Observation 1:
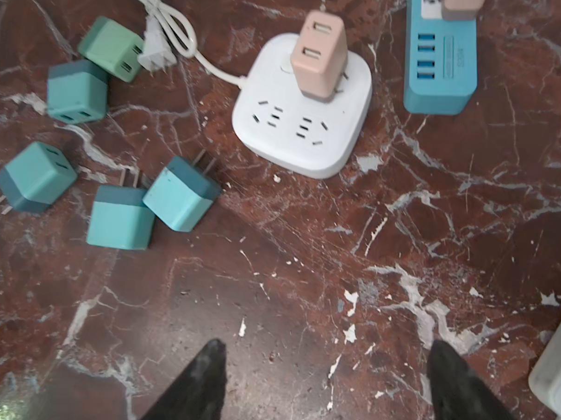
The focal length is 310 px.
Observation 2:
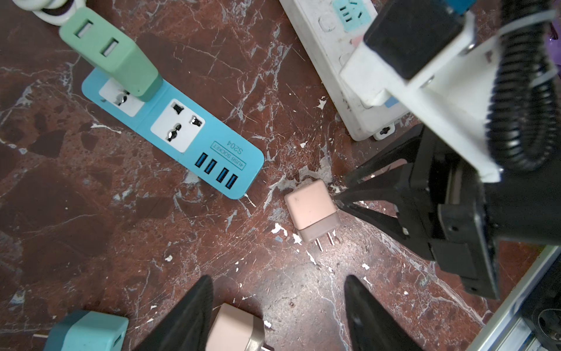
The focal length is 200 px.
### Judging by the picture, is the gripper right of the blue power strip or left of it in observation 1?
left

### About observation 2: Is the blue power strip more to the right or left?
left

